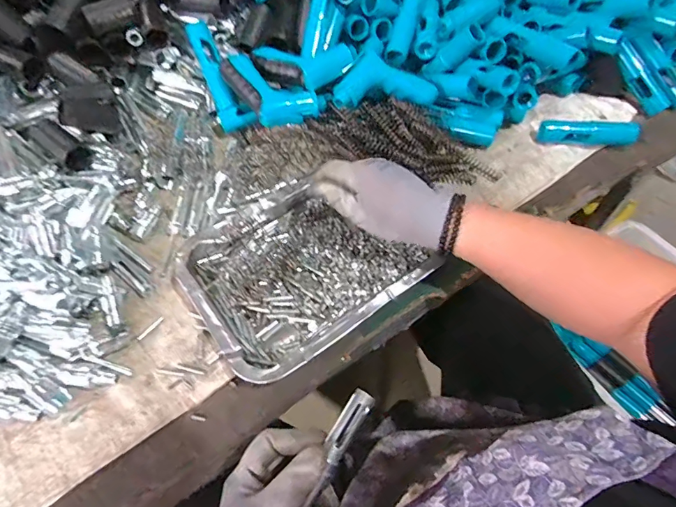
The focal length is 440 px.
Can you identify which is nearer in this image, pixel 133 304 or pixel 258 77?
pixel 133 304

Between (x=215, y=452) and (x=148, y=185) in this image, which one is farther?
(x=148, y=185)

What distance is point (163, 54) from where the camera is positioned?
59.9 cm

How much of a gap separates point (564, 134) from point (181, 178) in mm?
500

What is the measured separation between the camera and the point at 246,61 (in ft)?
1.837

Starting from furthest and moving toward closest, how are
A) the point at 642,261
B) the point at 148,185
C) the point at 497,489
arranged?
the point at 148,185, the point at 642,261, the point at 497,489

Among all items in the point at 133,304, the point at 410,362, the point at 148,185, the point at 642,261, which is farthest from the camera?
the point at 410,362

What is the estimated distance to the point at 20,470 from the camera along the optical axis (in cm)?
37.4

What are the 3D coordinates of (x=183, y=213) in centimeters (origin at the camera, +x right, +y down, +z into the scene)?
(-17.9, -4.7, 51.2)

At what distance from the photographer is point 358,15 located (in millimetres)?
616

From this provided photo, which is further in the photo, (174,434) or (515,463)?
(174,434)

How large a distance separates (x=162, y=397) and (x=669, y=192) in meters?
1.436

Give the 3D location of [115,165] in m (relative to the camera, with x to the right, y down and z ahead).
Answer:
(-0.263, -0.104, 0.522)

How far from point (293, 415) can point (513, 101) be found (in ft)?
2.307

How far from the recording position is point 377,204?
16.49 inches

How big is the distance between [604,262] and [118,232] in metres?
0.499

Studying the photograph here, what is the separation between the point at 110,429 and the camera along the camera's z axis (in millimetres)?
387

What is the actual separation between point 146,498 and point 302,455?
0.143m

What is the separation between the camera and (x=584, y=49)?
59.4 centimetres

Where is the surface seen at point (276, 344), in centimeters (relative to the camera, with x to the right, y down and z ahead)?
(-5.9, 8.8, 42.5)

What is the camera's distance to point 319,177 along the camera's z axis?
0.444 meters

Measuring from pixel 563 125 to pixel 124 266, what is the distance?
0.571m

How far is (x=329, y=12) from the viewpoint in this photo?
1.949ft
